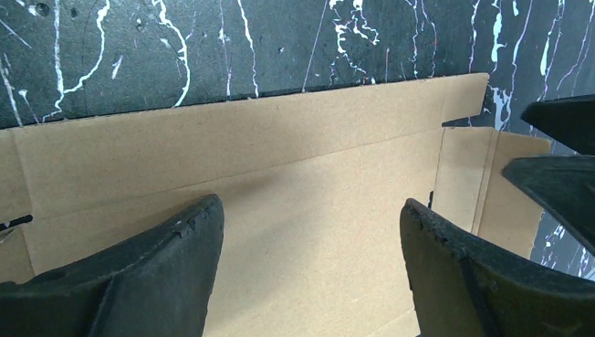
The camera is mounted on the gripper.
How far back from the lens is the point at (x=443, y=74)? Answer in inches. The point at (x=443, y=74) sits about 8.3 in away.
Tell me how far into the scene the point at (x=284, y=311) sits, measured from the camera. Answer in inches. It's 7.7 in away.
Can you tell how far the point at (x=251, y=115) is from the camera? Answer in inches. It's about 5.9 in away.
